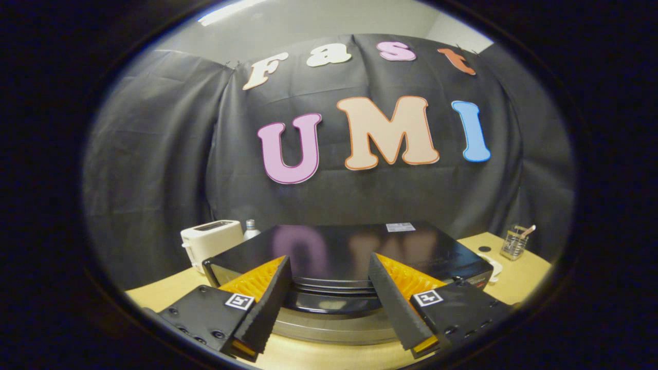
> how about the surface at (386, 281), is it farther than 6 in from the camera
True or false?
false
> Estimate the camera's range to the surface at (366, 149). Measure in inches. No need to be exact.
22 in
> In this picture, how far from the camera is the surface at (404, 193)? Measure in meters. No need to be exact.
0.56 m
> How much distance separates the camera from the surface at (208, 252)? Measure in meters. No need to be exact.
0.35 m
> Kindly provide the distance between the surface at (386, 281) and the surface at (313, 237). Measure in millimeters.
184 mm
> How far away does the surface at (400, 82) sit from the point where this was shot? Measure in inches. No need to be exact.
20 in
